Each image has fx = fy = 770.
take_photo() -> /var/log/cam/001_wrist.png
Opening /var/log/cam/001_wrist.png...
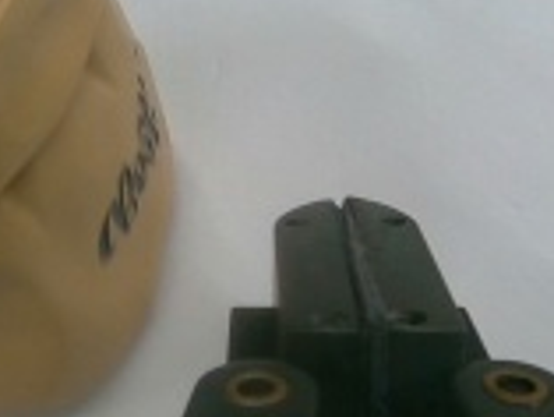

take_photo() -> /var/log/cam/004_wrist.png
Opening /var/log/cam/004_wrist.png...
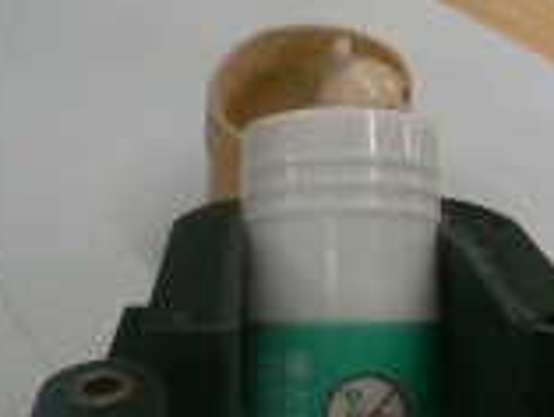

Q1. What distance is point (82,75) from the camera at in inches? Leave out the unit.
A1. 15.6

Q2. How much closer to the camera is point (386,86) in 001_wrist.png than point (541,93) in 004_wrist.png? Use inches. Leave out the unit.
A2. 8.4

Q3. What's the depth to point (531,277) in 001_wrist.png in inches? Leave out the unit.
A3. 5.9

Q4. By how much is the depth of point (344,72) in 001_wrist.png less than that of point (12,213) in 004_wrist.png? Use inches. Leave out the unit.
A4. 5.6

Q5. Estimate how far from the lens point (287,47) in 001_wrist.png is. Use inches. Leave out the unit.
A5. 7.3

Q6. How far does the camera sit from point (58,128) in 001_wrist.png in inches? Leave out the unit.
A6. 4.1

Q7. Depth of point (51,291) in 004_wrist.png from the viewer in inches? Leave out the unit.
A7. 11.4

